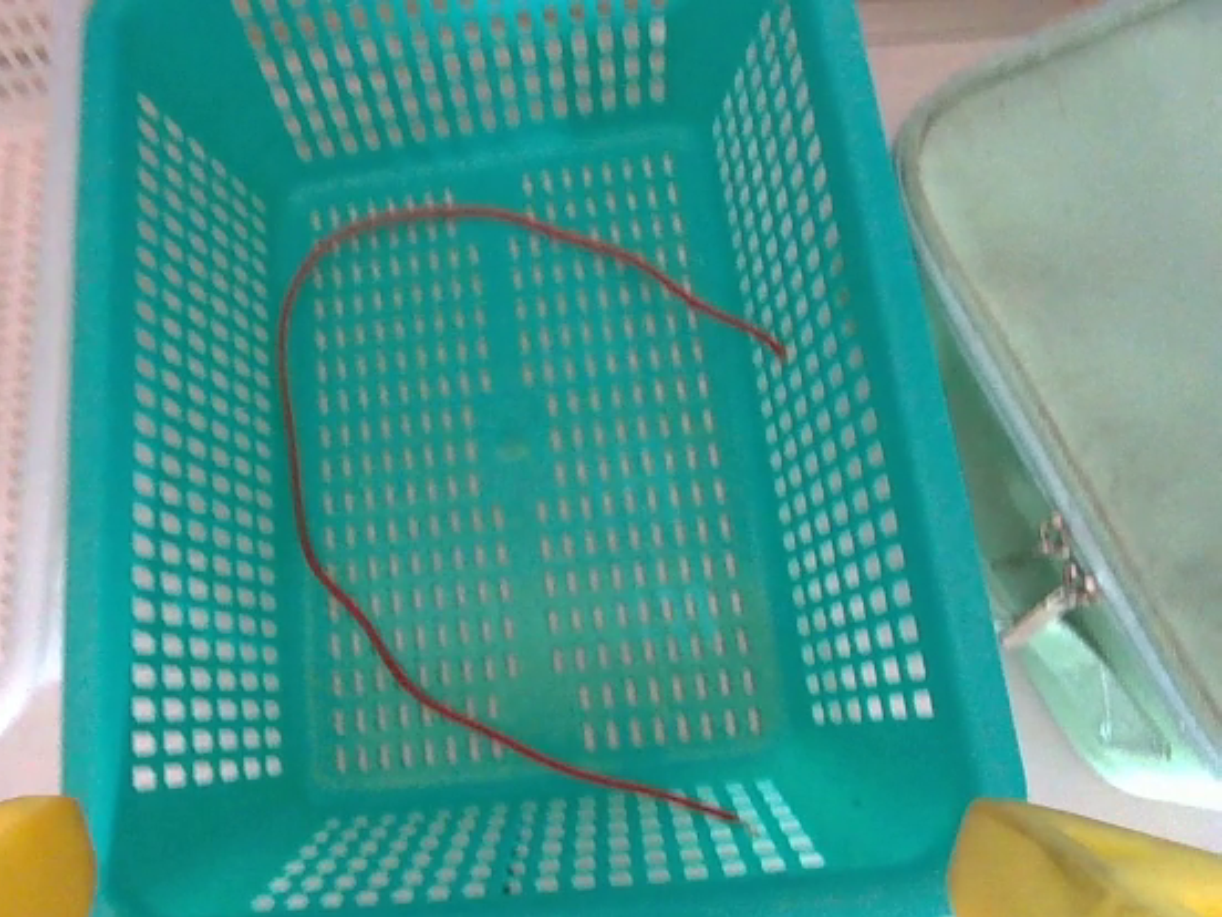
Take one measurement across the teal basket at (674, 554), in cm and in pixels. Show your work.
Actual size ≈ 26.3 cm
Edge pixels: (71, 492), (961, 492)
Apparent size = 961 - 71 = 890 px
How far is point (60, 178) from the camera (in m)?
0.30
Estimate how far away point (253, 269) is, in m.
0.38
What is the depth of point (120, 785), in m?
0.26
